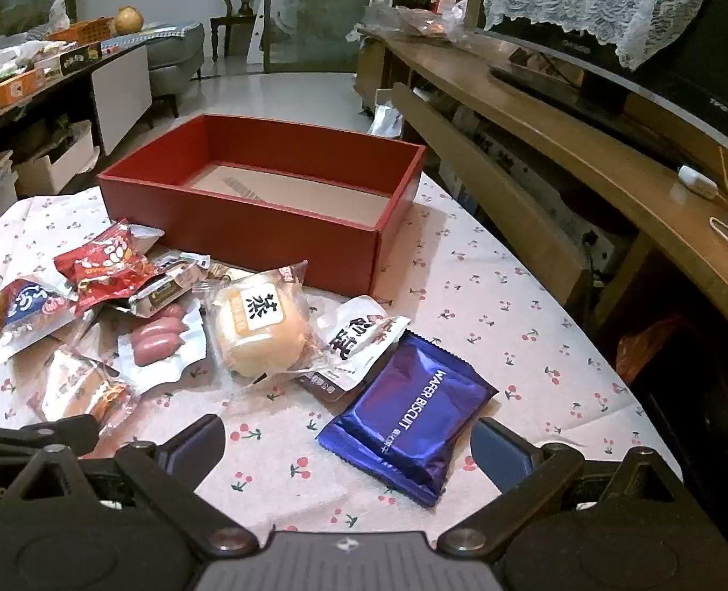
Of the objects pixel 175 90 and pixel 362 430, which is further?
pixel 175 90

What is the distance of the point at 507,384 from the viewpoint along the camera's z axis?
280 millimetres

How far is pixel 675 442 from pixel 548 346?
192 mm

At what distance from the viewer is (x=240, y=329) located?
0.774ft

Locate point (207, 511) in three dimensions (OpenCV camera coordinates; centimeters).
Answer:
(-2.7, 3.7, 5.9)

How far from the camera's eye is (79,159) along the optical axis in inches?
31.79

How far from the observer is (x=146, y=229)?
33.7cm

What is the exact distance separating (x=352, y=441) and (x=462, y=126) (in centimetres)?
53.2

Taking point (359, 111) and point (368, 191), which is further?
point (359, 111)

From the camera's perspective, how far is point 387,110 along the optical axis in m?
1.059

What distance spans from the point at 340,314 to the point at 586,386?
206 mm

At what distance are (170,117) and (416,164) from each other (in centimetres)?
164.4

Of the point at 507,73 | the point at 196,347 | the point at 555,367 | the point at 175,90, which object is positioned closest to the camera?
the point at 196,347

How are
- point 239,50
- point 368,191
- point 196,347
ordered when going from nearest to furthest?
point 196,347, point 368,191, point 239,50

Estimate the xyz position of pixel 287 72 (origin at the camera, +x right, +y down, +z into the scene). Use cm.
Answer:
(-48.9, -149.8, 236.2)

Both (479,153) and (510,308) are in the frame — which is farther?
(479,153)

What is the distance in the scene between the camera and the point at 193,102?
1.757 m

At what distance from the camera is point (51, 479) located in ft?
0.193

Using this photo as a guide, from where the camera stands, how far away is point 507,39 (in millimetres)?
728

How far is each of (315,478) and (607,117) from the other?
64.7cm

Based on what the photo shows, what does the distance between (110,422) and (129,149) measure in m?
1.424

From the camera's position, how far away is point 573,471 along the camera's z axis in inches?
2.85

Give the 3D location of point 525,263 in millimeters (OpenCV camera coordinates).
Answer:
(176, -37, 414)
